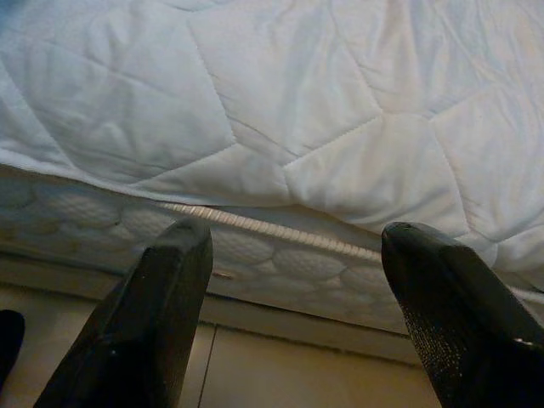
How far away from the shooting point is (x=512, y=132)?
25.8 cm

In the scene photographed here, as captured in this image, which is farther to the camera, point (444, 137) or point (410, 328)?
point (444, 137)

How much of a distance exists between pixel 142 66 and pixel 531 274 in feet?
1.164

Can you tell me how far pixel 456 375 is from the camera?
0.066 meters

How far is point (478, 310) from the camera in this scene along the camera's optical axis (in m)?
0.060

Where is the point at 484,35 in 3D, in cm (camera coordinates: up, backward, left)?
(14.1, -29.2, -18.3)

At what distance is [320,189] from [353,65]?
0.305 ft

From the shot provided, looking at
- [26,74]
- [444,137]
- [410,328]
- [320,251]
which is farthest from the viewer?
[320,251]

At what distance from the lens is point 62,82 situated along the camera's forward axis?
211mm

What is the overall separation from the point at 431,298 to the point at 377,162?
17.4cm

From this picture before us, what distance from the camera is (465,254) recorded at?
72 millimetres

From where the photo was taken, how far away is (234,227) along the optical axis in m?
0.274

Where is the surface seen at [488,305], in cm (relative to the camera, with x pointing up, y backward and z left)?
(-1.9, -6.0, -3.9)

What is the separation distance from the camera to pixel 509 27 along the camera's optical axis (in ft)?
1.007

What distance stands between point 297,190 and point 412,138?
90 mm

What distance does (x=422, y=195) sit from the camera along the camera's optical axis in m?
0.244

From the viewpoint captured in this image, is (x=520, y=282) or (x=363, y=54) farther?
(x=520, y=282)

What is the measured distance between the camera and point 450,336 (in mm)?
67

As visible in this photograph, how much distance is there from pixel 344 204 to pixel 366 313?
23.6 centimetres

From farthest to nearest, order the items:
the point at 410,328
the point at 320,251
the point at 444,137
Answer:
the point at 320,251 > the point at 444,137 > the point at 410,328

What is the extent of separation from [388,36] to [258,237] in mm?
187

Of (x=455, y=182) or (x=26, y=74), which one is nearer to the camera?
(x=26, y=74)

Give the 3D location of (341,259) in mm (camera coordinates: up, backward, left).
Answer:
(-53, -304, -62)
